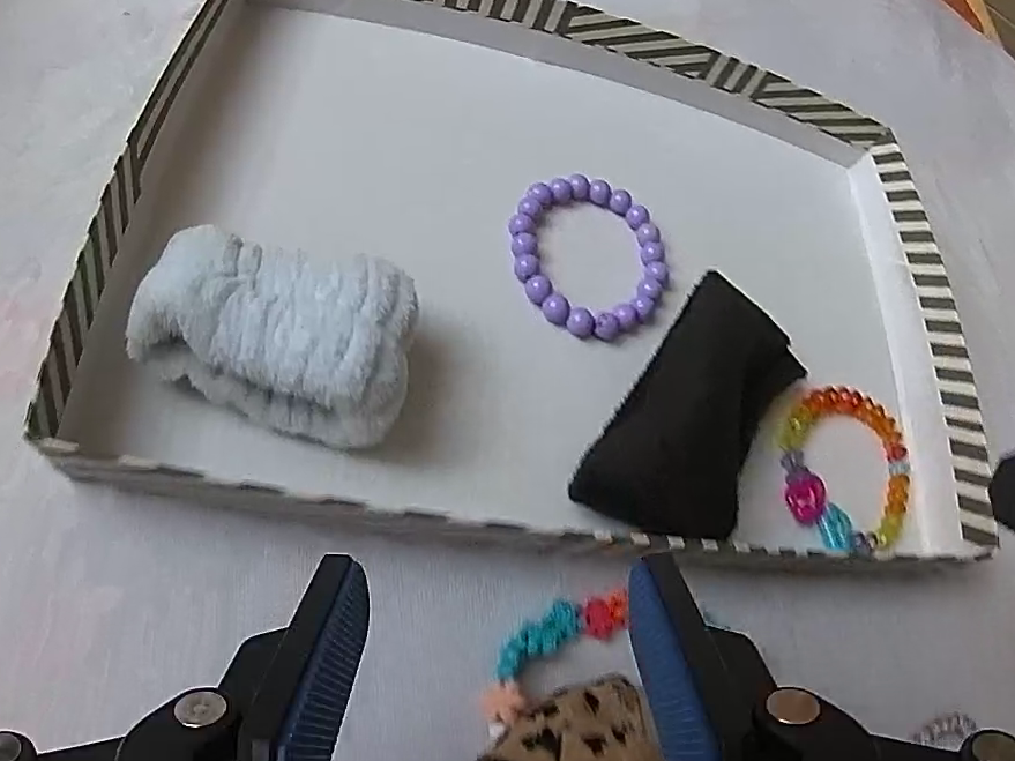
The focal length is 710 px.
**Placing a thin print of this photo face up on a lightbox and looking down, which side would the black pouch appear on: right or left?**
right

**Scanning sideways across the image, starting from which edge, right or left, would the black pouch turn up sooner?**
right

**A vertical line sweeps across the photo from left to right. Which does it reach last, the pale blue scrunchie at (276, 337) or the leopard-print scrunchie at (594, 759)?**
the leopard-print scrunchie

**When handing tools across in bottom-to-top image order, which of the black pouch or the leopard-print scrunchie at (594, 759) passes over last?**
the black pouch

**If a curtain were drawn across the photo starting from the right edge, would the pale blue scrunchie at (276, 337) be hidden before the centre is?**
no

